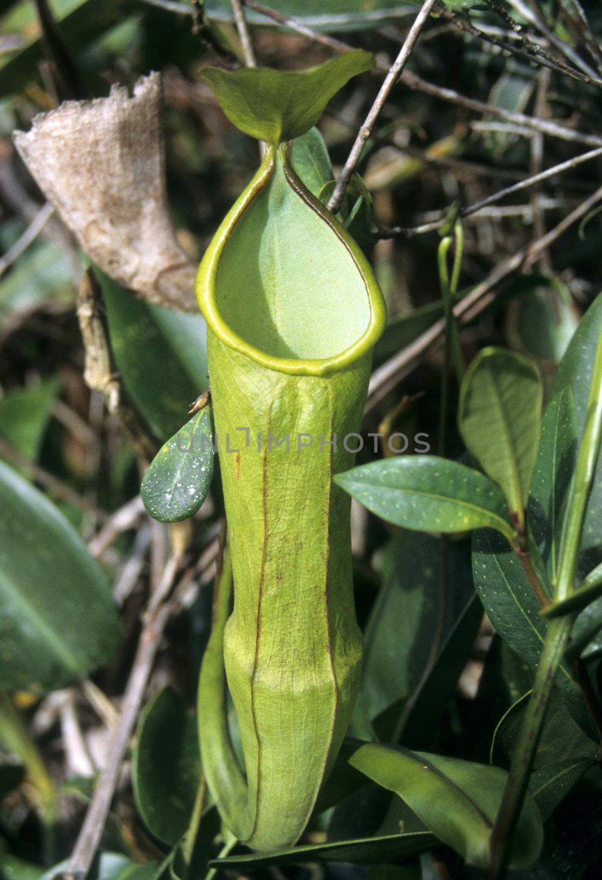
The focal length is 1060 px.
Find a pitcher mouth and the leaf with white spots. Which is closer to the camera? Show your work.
Pitcher mouth: at (276, 336), depth ≈ 27.5 cm
Leaf with white spots: at (427, 494), depth ≈ 23.7 cm
Depths: 23.7 < 27.5
Closer: leaf with white spots
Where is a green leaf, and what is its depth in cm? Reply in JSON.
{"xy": [338, 852], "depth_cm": 27.1}
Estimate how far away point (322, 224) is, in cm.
26.3
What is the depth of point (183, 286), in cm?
35.7
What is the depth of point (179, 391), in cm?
36.7
